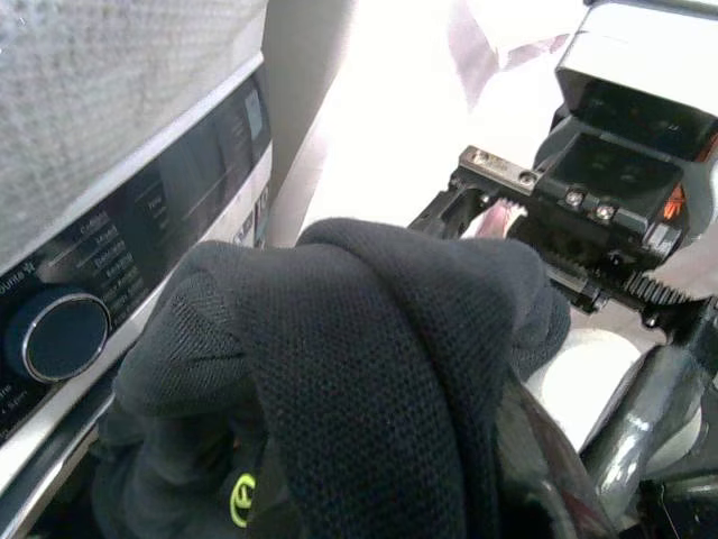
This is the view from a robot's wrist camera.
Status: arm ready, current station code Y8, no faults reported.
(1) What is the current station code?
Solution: Y8
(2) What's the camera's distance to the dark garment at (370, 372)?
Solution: About 5.8 centimeters.
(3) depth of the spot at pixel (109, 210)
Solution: I'd estimate 24.5 centimeters.
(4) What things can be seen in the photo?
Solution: A dark knit garment, an appliance with a control panel and knob, and parts of a robot arm are in view.
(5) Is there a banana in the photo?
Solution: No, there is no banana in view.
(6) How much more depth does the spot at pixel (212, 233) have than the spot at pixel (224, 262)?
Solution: About 30.5 centimeters further away.
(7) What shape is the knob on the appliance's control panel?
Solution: round
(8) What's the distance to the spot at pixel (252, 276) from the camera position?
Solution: I'd say 6.9 centimeters.
